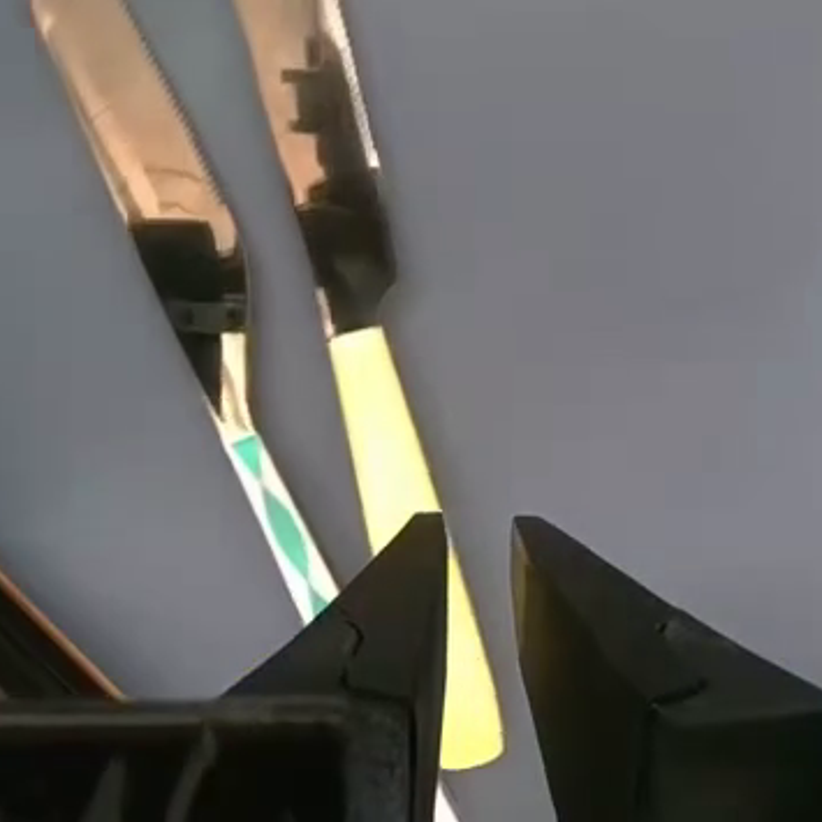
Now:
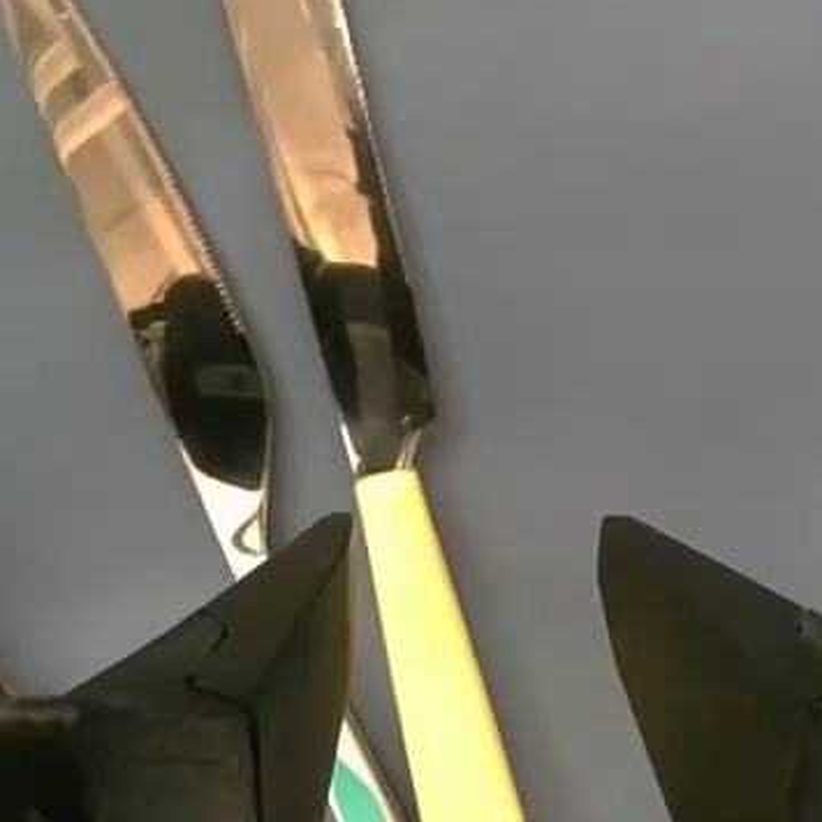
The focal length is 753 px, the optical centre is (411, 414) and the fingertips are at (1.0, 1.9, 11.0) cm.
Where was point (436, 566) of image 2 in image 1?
[404, 413]
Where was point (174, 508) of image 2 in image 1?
[163, 387]
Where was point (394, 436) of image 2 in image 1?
[363, 301]
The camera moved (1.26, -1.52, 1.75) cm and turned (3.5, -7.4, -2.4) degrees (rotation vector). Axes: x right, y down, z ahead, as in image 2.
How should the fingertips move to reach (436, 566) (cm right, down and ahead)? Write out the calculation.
Match in image 1: (404, 413)
Lens distortion: small
Without the rotation = (404, 413) rotated by (-3.5, 7.4, 2.4) degrees = (501, 461)
Disparity in y = 461 - 566 = -105 px
Pixels from centre = 461 - 414 = 47 px
Depth = (focal length * move down - pixels from centre * move ahead) / disparity = (753 * (-1.52) - 47 * 1.75) / (-105) = (-1144.56 - 82.25) / (-105) = -1226.81 / (-105) = 11.7 cm
Right of the camera = (x - centre x) * depth / focal length = (436 - 411) * 11.7 / 753 = 0.4 cm
Down from the camera = (y - centre y) * depth / focal length = (566 - 414) * 11.7 / 753 = 2.4 cm
Offset = (right, down, depth) - fingertips = (0.4, 2.4, 11.7) - (1.0, 1.9, 11.0) = (-0.6, 0.5, 0.7) cm
Between the fingers? yes
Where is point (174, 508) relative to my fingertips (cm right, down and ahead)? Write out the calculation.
Match in image 1: (163, 387)
Lens distortion: small
Without the rotation = (163, 387) rotated by (-3.5, 7.4, 2.4) degrees = (267, 425)
Disparity in x = 267 - 174 = 93 px
Pixels from centre = 267 - 411 = -144 px
Depth = (focal length * move right - pixels from centre * move ahead) / disparity = (753 * 1.26 - (-144) * 1.75) / 93 = (948.78 - (-252)) / 93 = 1200.78 / 93 = 12.9 cm
Right of the camera = (x - centre x) * depth / focal length = (174 - 411) * 12.9 / 753 = -4.1 cm
Down from the camera = (y - centre y) * depth / focal length = (508 - 414) * 12.9 / 753 = 1.6 cm
Offset = (right, down, depth) - fingertips = (-4.1, 1.6, 12.9) - (1.0, 1.9, 11.0) = (-5.1, -0.3, 1.9) cm
Between the fingers? no
